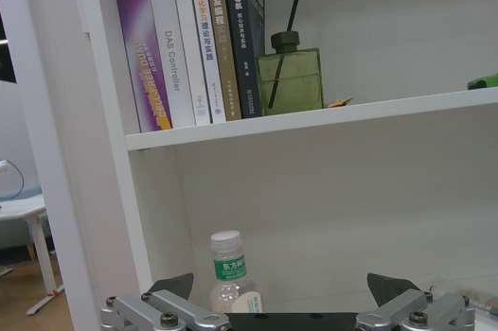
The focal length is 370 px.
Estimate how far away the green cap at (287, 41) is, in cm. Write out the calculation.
Real size ~ 3.7 cm
Edges: (272, 44), (298, 39)
Size in the image = sqrt((298 - 272)**2 + (44 - 39)**2) = 26 px
Distance = focal length * real size / size in the image = 370 * 3.7 / 26 = 52.7 cm
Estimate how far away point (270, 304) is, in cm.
72.1
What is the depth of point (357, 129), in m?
0.664
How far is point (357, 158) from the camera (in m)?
0.674
